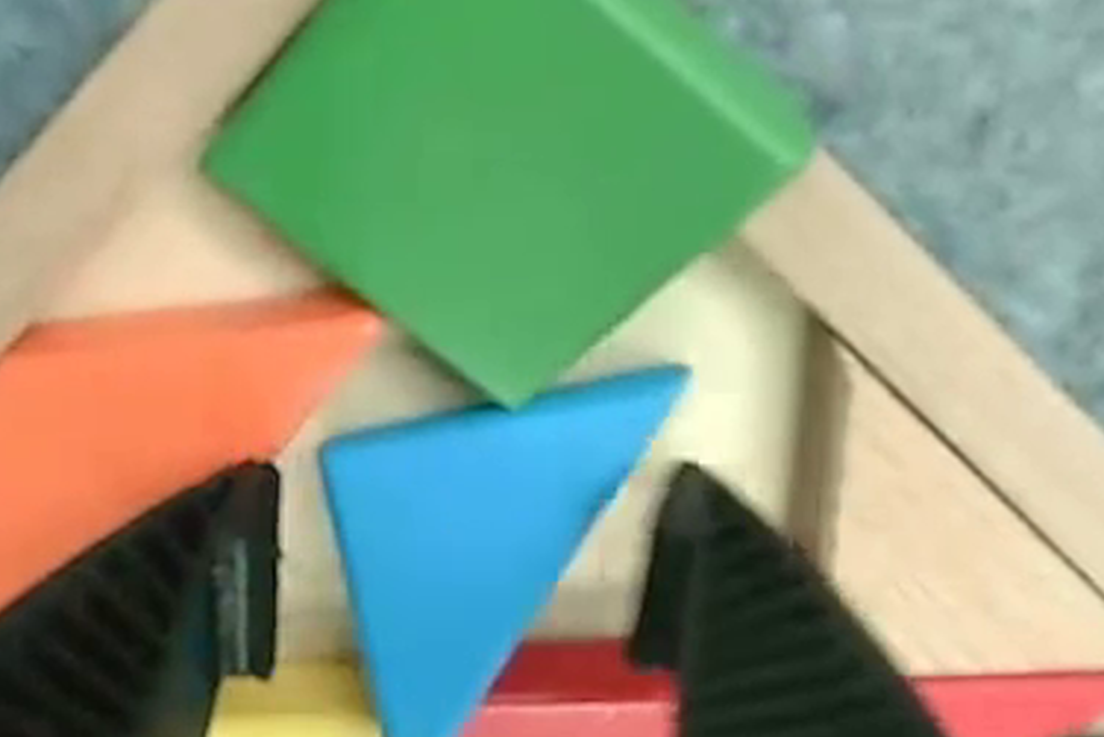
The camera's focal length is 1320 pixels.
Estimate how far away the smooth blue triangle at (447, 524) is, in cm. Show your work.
Physical size ~ 2.5 cm
Edges: (325, 443), (550, 592)
Size in the image = sqrt((550 - 325)**2 + (592 - 443)**2) = 270 px
Distance = focal length * physical size / size in the image = 1320 * 2.5 / 270 = 12.2 cm
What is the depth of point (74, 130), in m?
0.110
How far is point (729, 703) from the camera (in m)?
0.091
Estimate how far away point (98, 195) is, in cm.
11.3
